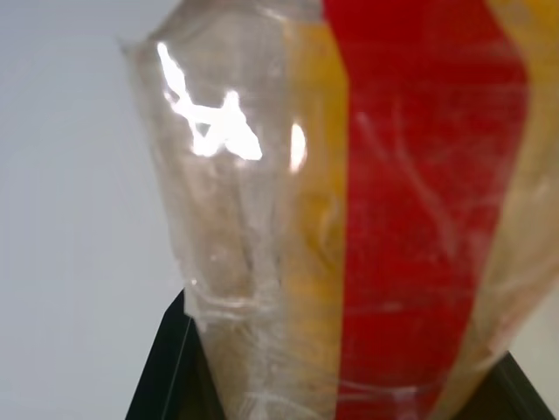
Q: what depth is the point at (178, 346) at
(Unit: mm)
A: Close to 62 mm.
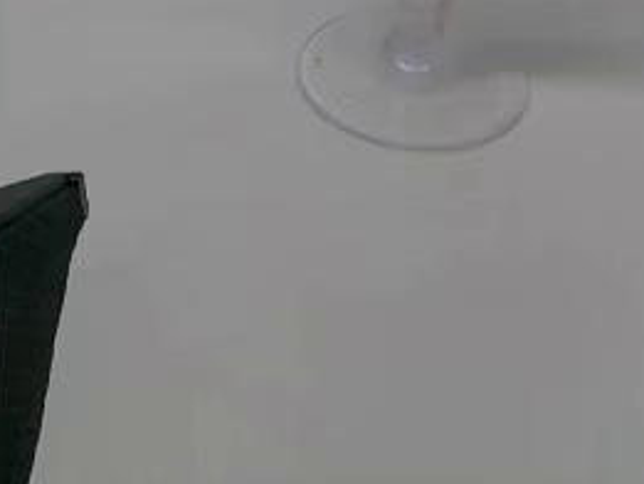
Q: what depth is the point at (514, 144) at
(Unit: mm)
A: Close to 267 mm.
